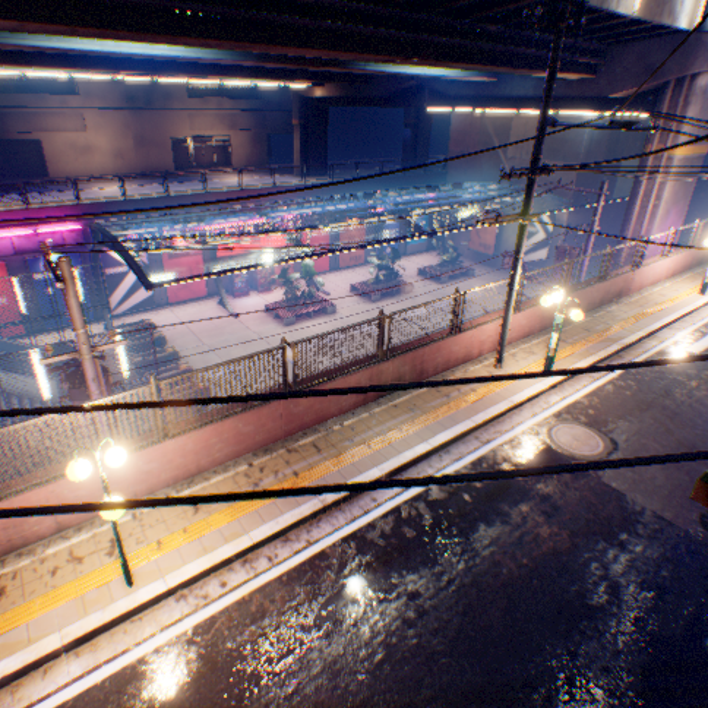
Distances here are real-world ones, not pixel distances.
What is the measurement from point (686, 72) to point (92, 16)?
21.3 meters

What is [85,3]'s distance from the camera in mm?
9372

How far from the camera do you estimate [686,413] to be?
11763mm

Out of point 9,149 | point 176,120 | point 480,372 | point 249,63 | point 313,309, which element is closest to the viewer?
point 480,372

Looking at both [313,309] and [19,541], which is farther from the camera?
[313,309]

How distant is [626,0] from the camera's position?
14.9m

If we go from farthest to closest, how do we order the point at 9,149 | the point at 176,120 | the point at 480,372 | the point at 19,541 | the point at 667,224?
the point at 176,120
the point at 9,149
the point at 667,224
the point at 480,372
the point at 19,541

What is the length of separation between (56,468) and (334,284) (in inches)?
1153

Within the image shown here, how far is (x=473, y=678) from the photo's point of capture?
250 inches

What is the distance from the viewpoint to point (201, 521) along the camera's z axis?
8066 millimetres

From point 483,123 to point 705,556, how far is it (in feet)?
122

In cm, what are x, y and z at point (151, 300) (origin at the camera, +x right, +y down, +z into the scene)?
(-1322, -354, 2999)

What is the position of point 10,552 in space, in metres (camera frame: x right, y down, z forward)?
(-5.35, 3.06, 7.35)

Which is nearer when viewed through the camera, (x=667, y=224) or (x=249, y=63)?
(x=249, y=63)

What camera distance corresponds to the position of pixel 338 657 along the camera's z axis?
21.3 feet

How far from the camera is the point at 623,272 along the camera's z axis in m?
17.2

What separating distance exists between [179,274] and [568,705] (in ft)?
97.6

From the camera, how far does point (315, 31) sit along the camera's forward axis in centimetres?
1236

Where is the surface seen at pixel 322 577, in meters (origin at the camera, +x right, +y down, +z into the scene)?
(-0.50, 3.45, 7.50)

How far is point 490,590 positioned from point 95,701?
549 cm

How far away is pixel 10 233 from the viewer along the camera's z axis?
23918 mm

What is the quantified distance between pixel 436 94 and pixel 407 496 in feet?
94.7

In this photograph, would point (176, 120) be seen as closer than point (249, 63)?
No
